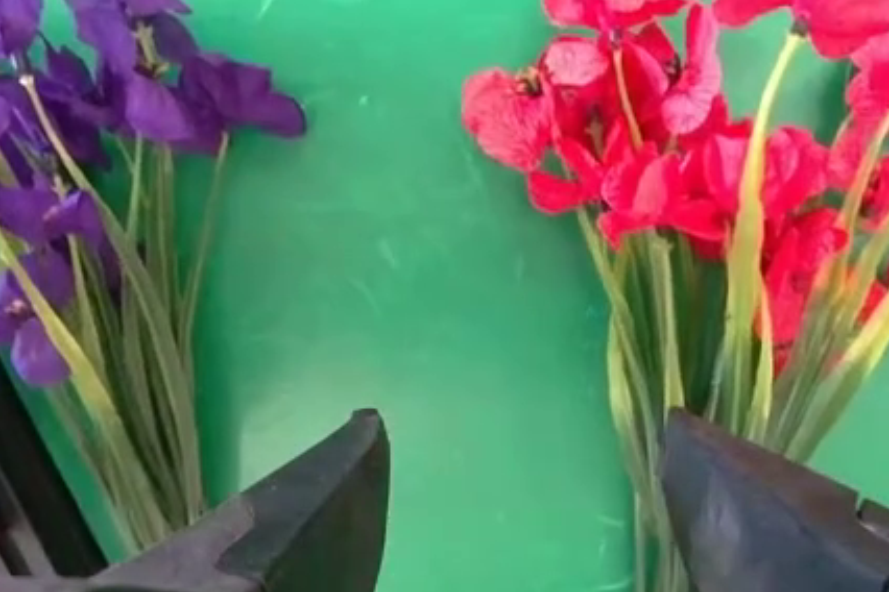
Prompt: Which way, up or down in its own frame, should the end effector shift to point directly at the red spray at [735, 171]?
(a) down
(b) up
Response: b

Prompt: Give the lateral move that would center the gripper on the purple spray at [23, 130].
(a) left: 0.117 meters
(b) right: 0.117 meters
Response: a

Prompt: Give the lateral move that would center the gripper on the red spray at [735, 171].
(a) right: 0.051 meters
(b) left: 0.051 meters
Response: a

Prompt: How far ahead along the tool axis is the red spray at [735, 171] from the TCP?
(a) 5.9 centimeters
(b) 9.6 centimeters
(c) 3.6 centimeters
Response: a

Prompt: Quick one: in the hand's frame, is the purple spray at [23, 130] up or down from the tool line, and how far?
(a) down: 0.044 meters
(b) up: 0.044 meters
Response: b

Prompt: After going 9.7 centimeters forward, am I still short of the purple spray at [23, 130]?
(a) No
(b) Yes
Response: a

